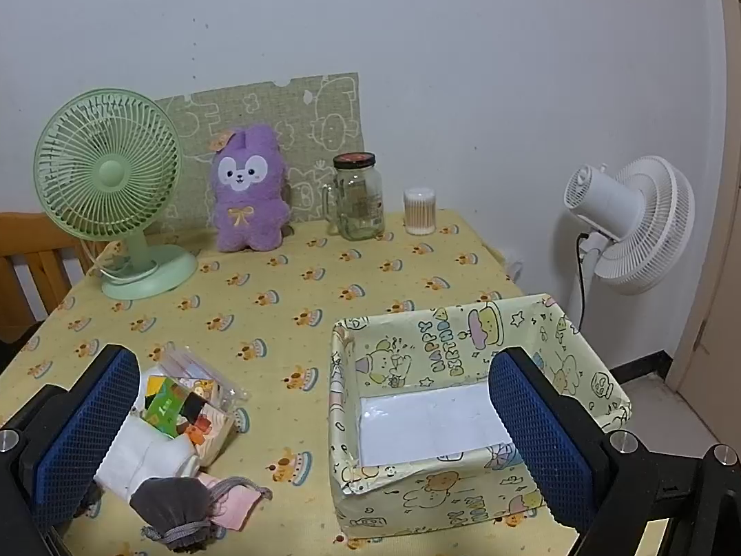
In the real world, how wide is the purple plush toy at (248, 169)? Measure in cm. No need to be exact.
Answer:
12 cm
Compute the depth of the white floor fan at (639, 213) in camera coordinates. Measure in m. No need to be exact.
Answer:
0.64 m
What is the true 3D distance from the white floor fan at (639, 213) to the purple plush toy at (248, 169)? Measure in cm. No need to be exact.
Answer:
75 cm
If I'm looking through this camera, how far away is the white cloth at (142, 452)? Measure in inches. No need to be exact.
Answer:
12 in
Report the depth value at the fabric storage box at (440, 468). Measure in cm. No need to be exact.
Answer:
20 cm
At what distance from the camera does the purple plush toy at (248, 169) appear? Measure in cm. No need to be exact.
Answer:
73 cm
